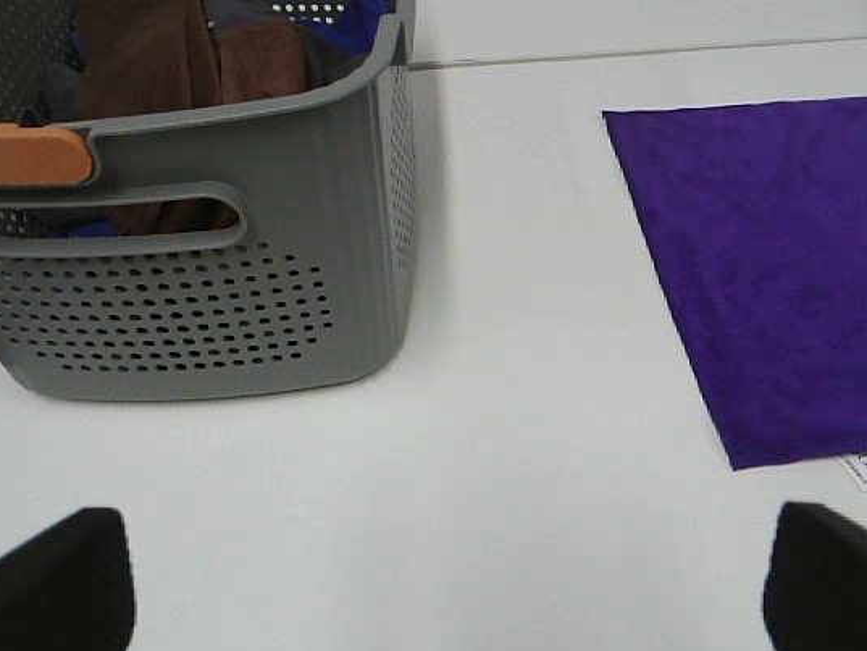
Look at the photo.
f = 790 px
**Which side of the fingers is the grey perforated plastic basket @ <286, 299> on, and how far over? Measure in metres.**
left 0.079 metres

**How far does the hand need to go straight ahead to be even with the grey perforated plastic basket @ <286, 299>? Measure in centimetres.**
approximately 28.7 centimetres

